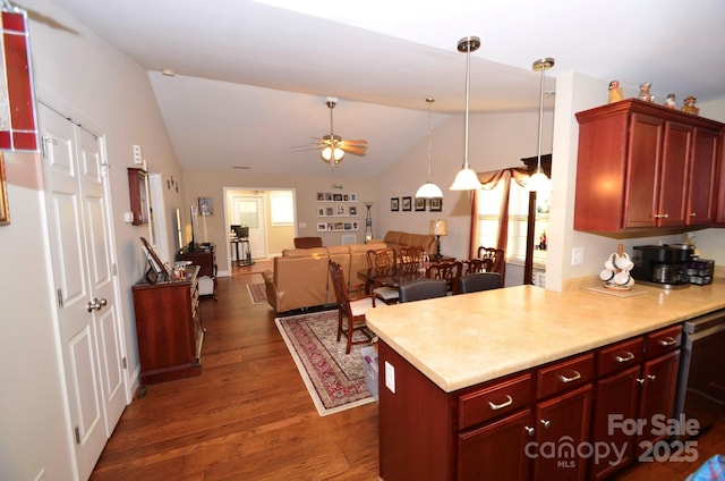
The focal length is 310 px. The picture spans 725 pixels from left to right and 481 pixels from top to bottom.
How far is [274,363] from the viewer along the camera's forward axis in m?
3.18

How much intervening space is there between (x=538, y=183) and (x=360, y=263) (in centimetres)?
301

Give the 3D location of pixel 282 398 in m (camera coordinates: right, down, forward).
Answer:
(-0.67, 1.33, 2.60)

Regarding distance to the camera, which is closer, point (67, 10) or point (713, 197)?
point (67, 10)

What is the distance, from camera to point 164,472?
1877mm

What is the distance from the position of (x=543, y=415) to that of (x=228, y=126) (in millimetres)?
5930

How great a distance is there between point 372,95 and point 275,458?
10.7 feet

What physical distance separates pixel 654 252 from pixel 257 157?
6.65 meters

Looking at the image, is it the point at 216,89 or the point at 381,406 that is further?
the point at 216,89

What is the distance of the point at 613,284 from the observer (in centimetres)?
232

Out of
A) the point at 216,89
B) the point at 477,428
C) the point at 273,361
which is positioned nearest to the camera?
the point at 477,428

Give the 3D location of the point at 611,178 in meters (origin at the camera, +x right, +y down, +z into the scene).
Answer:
(1.67, -0.42, 2.08)

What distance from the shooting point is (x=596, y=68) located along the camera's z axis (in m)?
2.11

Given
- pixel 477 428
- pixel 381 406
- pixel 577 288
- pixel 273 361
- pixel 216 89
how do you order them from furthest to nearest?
pixel 216 89 → pixel 273 361 → pixel 577 288 → pixel 381 406 → pixel 477 428

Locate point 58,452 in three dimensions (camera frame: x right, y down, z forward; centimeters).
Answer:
(-153, 106, 155)

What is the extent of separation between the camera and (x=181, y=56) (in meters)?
2.63

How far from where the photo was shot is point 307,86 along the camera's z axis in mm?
3033

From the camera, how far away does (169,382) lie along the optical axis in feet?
9.32

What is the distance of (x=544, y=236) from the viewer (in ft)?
14.3

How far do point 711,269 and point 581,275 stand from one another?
1106mm

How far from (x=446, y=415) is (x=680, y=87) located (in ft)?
10.3

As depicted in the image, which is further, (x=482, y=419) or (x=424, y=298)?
(x=424, y=298)

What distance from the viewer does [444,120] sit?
6.10 metres
